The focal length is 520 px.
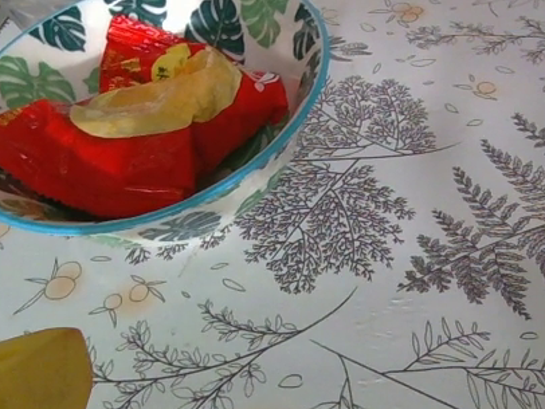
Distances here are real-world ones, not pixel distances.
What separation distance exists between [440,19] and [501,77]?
0.050 meters

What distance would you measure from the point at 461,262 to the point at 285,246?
61 millimetres

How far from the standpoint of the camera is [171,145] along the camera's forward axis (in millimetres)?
158

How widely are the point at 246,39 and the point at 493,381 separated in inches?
5.90

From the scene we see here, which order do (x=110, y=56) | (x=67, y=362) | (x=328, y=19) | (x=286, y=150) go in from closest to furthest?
(x=67, y=362) < (x=286, y=150) < (x=110, y=56) < (x=328, y=19)

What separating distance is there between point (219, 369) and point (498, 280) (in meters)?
0.092

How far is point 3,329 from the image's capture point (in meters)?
0.194

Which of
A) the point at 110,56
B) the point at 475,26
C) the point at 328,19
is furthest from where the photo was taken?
the point at 328,19

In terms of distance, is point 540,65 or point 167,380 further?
point 540,65

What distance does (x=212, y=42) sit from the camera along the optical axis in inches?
8.46

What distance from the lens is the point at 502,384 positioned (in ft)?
0.476

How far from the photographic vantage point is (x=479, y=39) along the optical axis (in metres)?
0.229

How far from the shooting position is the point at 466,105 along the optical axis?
20.8 cm

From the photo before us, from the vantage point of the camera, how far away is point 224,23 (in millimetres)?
209

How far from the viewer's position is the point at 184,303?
18.4 centimetres

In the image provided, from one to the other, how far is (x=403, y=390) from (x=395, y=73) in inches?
5.41

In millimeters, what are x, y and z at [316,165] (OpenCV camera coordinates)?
(17, -16, 206)

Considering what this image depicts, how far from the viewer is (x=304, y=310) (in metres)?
0.172

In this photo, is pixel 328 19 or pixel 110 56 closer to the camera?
pixel 110 56

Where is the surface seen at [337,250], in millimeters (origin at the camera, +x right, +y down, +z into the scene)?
(23, 16, 182)

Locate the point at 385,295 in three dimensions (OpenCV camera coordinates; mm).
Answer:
(37, 29, 168)

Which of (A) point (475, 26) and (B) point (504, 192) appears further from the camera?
(A) point (475, 26)

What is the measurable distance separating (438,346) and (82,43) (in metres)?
0.172
